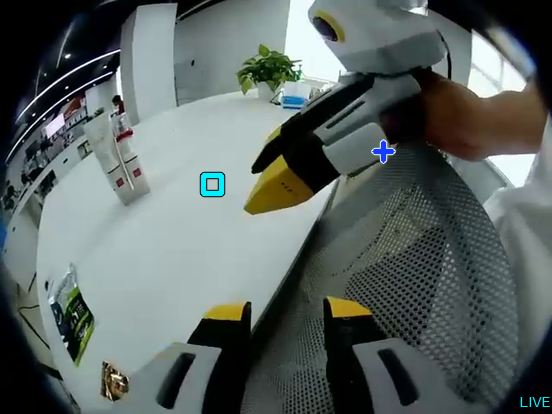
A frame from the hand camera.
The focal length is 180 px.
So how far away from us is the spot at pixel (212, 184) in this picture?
30.5 cm
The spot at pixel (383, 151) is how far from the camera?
7.1 cm
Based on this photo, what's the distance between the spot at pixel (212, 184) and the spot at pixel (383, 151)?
29.4 cm
